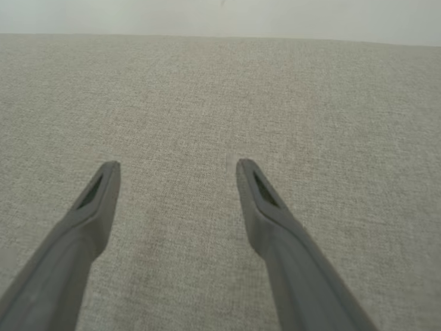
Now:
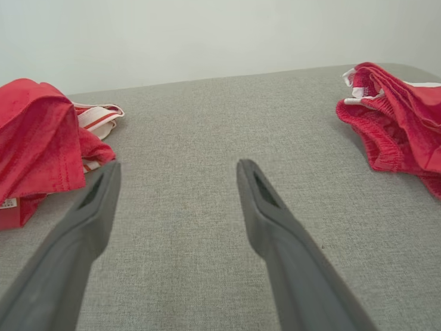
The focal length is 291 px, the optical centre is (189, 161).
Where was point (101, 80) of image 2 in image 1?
[167, 19]
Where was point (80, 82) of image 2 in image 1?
[142, 19]
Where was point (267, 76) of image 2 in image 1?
[425, 51]
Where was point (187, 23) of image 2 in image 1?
out of view
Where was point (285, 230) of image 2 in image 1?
on the gripper
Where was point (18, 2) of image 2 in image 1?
out of view
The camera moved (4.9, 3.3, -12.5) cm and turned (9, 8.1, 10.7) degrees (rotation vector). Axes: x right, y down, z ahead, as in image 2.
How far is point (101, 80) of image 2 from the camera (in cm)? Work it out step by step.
In image 1: (167, 19)
Lens distortion: small
With the camera's turn undone = (167, 19) rotated by (-9, -8.1, -10.7) degrees = (106, 79)
Disparity in x = 106 − 101 = 5 px, too small to triangulate
Depth ≈ 64.7 cm
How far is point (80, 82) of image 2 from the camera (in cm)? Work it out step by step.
In image 1: (142, 19)
Lens distortion: small
With the camera's turn undone = (142, 19) rotated by (-9, -8.1, -10.7) degrees = (82, 82)
Disparity in x = 82 − 80 = 2 px, too small to triangulate
Depth ≈ 65.2 cm
